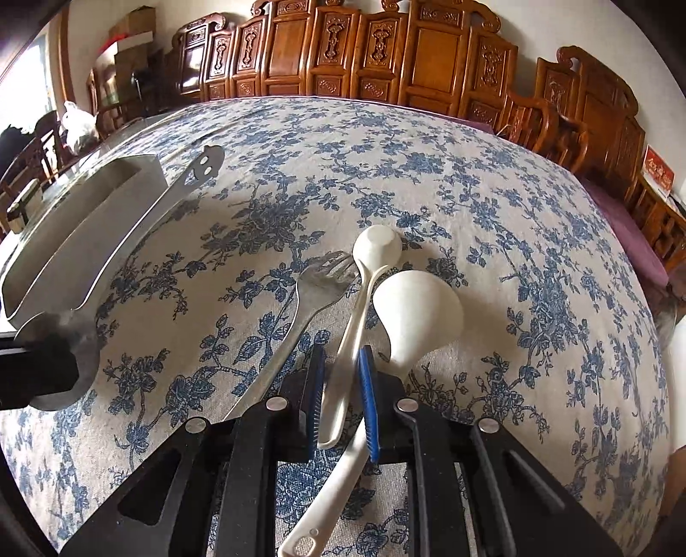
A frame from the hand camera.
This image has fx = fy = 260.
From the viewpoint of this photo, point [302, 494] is 4 inches away.
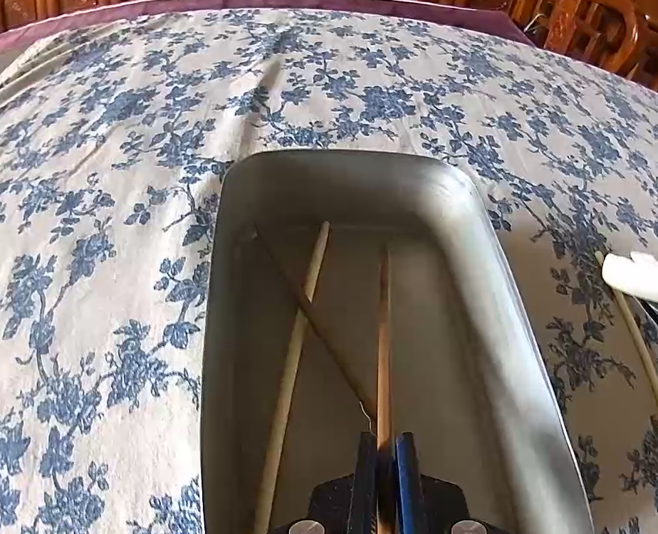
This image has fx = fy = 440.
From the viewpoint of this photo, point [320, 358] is 8 inches away.
